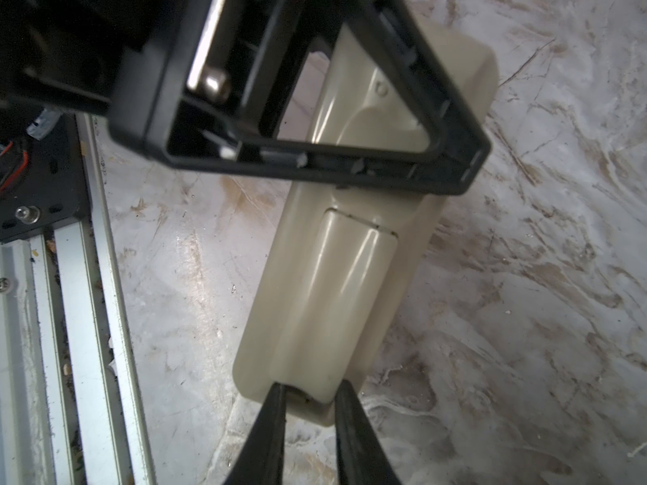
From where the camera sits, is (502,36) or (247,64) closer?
(247,64)

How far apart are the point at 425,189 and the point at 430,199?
1.1cm

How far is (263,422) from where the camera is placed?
0.074m

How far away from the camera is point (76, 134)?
0.218 metres

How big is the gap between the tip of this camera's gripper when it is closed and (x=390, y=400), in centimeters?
12.1

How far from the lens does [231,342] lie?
19.4 centimetres

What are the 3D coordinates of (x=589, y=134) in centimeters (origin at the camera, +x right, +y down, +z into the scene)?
(22.3, -8.5, 23.9)

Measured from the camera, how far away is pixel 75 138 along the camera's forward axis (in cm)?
21.6

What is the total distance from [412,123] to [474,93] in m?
0.020

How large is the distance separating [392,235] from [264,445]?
0.062 m

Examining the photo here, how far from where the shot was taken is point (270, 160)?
0.066 meters

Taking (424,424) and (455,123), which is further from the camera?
(424,424)

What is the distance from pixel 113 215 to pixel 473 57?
0.249 m

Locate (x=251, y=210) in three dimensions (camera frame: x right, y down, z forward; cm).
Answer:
(-5.8, -2.4, 21.4)

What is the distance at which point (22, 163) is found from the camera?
203mm

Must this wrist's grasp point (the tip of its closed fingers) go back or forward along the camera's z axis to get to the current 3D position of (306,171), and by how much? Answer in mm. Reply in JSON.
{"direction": "back", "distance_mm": 27}

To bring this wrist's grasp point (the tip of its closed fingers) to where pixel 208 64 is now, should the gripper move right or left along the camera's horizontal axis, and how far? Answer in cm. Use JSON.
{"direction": "left", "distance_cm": 1.9}

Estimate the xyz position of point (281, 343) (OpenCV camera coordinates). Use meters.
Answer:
(-0.014, 0.031, 0.089)

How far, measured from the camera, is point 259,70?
0.207 ft

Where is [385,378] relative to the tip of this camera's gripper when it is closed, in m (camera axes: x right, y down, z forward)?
(0.048, 0.039, 0.099)

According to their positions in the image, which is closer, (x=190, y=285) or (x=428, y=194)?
(x=428, y=194)

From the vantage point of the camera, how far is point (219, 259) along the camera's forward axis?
0.205 m

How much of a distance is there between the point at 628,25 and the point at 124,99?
41.6 centimetres

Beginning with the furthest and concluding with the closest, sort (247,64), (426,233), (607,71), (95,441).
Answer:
(607,71)
(95,441)
(426,233)
(247,64)

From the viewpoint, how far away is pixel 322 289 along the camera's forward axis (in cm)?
8.4

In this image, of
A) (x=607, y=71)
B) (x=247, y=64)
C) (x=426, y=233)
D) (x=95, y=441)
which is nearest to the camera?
(x=247, y=64)

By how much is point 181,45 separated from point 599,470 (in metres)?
0.305
